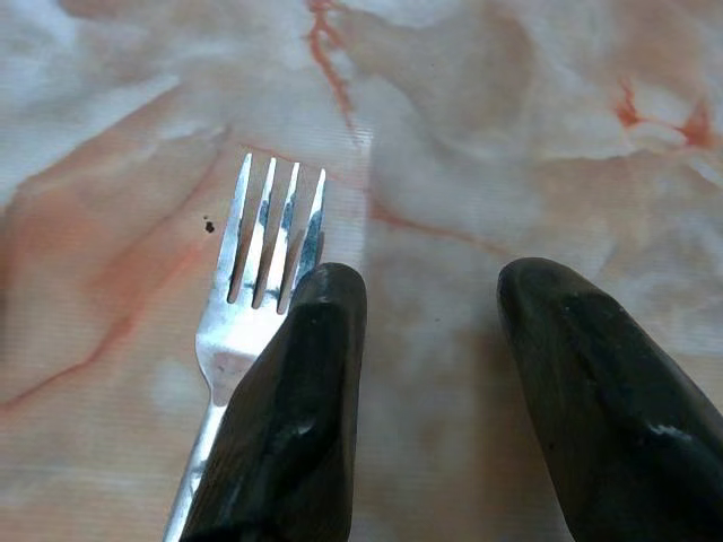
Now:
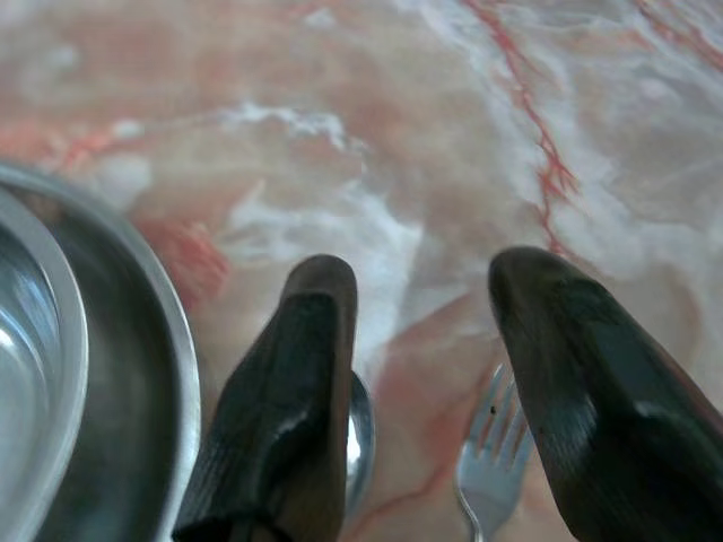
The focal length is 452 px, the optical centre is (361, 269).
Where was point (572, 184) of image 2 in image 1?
out of view
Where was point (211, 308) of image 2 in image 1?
out of view
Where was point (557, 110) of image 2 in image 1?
out of view
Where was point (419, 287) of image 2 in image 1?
[100, 91]
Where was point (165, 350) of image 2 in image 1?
out of view
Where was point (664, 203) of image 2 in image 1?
out of view
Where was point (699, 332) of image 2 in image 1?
[530, 70]
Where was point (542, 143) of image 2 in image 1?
out of view
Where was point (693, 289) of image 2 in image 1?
[521, 21]
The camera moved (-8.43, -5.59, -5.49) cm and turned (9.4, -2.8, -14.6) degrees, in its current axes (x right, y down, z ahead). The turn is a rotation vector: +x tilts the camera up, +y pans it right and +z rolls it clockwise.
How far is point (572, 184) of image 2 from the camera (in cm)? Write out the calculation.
Same point in image 1: out of view, so can't triangulate
Estimated depth ≈ 25.3 cm
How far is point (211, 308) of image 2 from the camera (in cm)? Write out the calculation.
Same point in image 1: out of view, so can't triangulate
Estimated depth ≈ 17.8 cm
